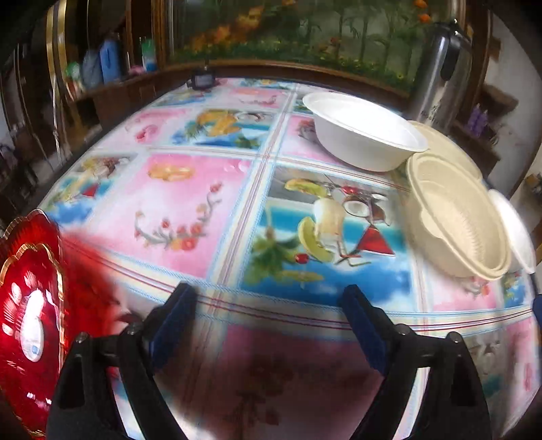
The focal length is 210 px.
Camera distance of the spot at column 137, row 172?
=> 7.2 inches
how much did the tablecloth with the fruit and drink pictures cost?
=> can't tell from the photo
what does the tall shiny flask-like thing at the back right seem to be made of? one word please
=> metal
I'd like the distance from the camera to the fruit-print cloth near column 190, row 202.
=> 6.3 inches
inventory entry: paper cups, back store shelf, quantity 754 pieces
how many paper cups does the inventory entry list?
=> 754 pieces
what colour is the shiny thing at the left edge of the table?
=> it's red with gold-coloured trim.
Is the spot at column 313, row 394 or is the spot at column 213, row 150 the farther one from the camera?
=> the spot at column 213, row 150
